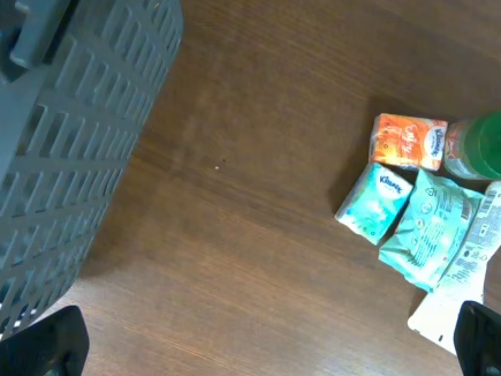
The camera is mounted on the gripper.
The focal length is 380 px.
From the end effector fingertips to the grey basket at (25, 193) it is seven inches.
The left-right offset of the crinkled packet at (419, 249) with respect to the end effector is six inches to the right.
